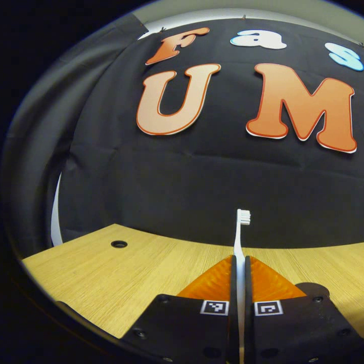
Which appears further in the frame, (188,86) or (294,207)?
(188,86)

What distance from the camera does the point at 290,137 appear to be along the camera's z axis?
0.377m

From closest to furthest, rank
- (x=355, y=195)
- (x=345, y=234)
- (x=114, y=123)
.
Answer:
(x=355, y=195)
(x=345, y=234)
(x=114, y=123)

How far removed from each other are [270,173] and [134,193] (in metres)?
0.487

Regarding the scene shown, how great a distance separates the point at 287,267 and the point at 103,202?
73.6cm

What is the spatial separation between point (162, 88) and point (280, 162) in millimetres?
517

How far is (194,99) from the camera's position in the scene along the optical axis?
18.59 inches

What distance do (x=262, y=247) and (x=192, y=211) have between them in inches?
11.03

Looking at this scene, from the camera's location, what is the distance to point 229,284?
83mm

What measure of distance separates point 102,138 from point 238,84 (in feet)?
1.882

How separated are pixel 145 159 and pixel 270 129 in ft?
1.394

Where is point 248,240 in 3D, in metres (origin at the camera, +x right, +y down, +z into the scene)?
(0.211, 0.225, 0.473)

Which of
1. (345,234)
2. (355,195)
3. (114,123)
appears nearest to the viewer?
(355,195)

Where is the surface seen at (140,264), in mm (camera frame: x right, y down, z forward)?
(-134, 249, 387)

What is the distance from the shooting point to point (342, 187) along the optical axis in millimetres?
333

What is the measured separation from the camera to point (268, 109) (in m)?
0.386

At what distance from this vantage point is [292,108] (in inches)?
13.92

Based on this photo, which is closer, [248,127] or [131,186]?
[248,127]

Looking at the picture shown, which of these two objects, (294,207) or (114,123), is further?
(114,123)

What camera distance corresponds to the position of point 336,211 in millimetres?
350

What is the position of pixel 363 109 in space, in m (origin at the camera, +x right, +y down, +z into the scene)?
(0.576, -0.311, 0.226)

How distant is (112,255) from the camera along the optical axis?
1.373 ft

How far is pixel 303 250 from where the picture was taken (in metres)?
0.396
